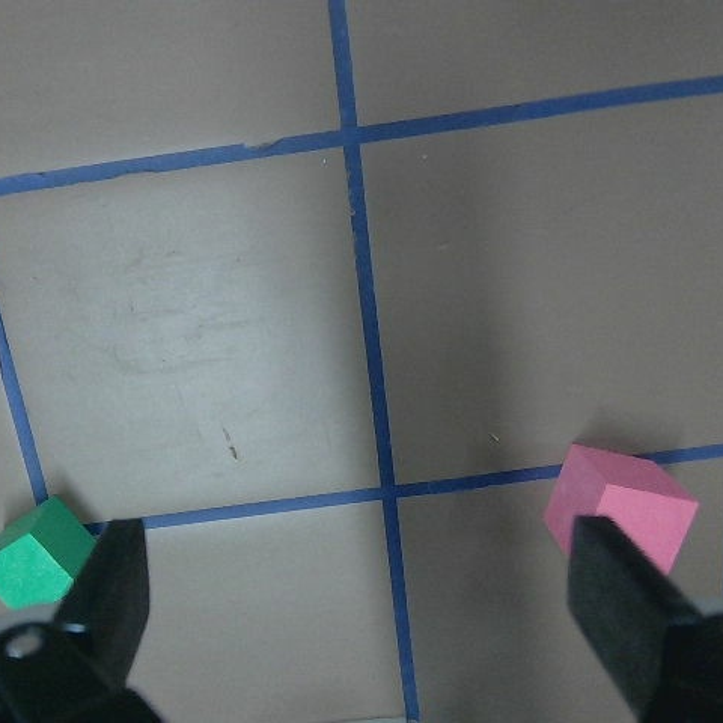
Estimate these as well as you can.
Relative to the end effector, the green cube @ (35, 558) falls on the left.
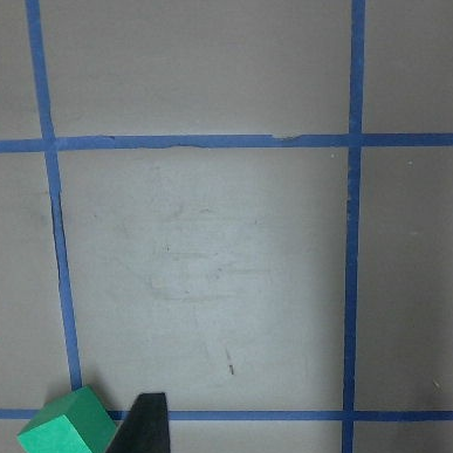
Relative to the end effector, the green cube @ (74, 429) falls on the left.
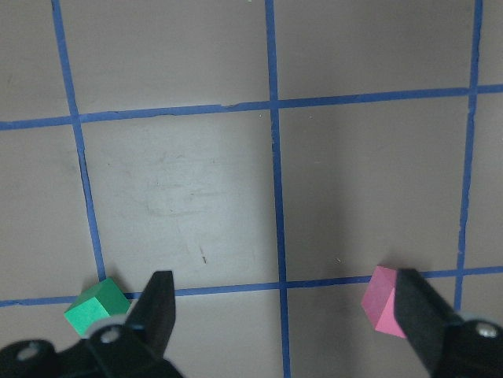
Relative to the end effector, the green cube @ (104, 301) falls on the left.
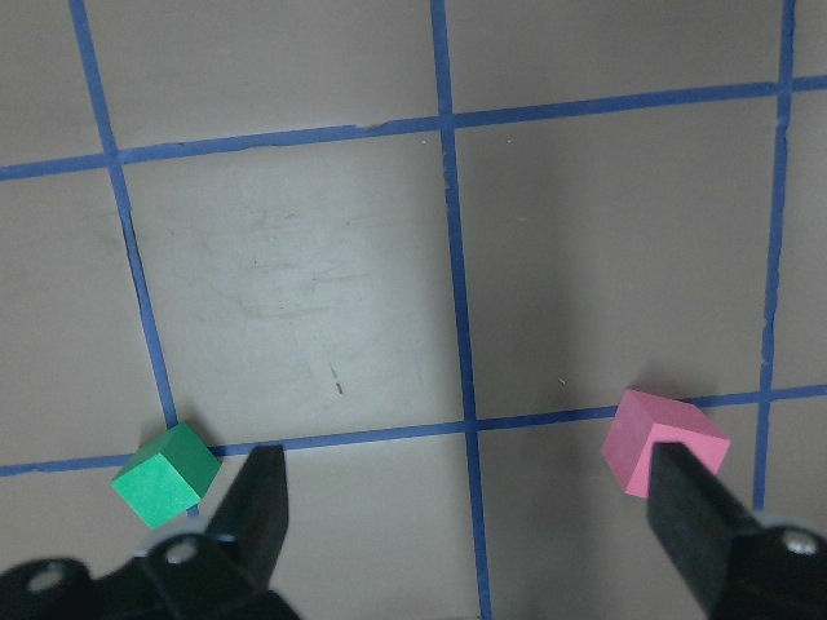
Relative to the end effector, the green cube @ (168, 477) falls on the left.
